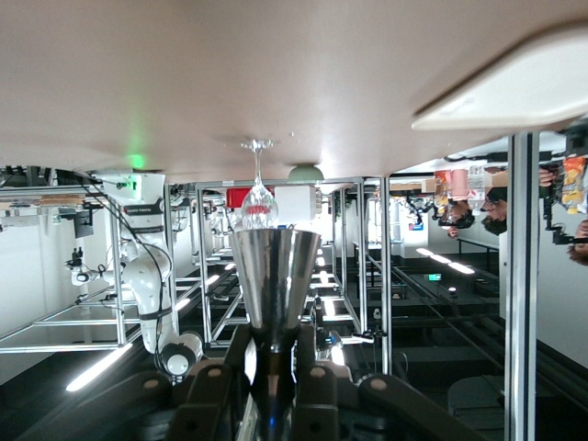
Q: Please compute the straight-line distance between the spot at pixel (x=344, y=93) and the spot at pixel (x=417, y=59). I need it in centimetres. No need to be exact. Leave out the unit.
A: 11
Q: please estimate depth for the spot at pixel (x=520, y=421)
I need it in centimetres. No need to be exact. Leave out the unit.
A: 71
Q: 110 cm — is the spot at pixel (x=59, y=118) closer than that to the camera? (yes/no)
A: Yes
